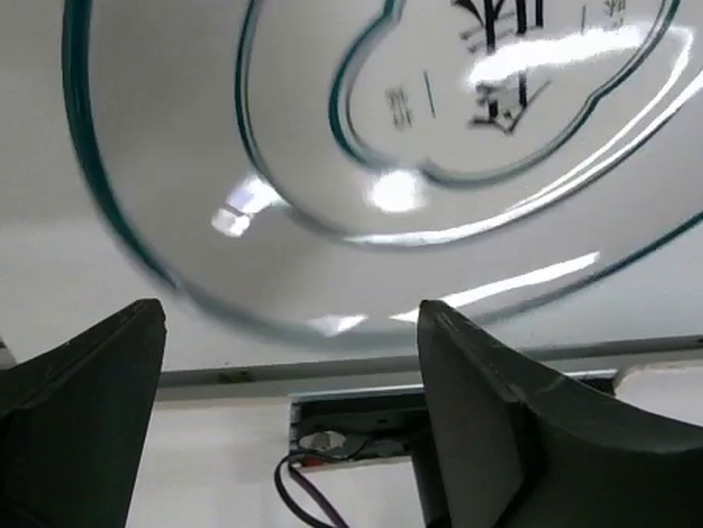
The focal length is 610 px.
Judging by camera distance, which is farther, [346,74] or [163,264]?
[163,264]

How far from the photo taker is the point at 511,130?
196 mm

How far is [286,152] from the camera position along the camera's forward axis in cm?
19.0

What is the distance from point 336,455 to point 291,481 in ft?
0.140

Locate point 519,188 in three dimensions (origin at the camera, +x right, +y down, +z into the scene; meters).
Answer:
(0.060, -0.027, 0.222)

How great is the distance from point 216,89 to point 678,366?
1.099 ft

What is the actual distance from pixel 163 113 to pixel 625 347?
0.295 m

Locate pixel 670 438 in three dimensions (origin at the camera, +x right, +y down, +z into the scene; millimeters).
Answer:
(33, 18, 65)

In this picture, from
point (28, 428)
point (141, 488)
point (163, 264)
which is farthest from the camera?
point (141, 488)

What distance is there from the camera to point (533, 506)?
7.4cm

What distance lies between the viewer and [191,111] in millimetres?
174

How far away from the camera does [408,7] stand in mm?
155

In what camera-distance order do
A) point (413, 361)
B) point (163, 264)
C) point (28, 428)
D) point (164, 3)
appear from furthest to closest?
1. point (413, 361)
2. point (163, 264)
3. point (164, 3)
4. point (28, 428)

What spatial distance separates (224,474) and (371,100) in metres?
0.322

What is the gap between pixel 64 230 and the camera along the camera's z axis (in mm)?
208

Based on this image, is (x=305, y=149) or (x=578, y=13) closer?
(x=578, y=13)

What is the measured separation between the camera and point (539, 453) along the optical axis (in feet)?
0.234

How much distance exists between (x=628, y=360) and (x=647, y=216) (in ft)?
0.481

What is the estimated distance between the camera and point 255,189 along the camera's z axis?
0.672 ft

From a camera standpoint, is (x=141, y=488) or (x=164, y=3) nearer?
(x=164, y=3)

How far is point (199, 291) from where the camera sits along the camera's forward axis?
249mm

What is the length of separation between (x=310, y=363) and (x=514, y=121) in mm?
176

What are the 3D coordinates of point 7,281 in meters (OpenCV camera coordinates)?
(-0.132, 0.007, 0.226)
